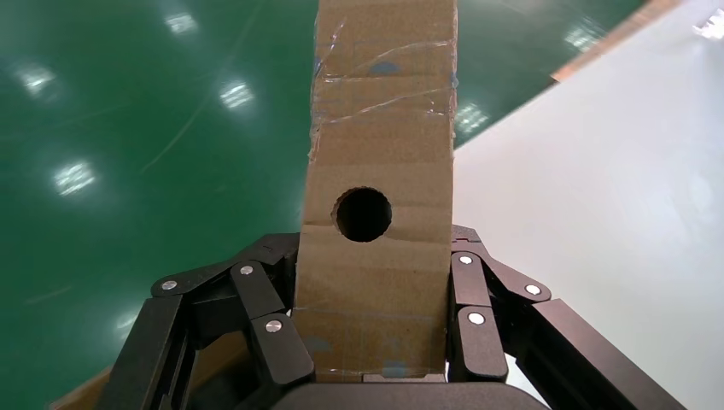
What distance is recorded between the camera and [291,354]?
0.083 metres

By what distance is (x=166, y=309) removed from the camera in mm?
99

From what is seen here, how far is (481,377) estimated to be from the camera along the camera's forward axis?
0.079 meters

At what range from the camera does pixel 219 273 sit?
11.7 cm

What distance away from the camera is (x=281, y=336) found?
0.288 ft
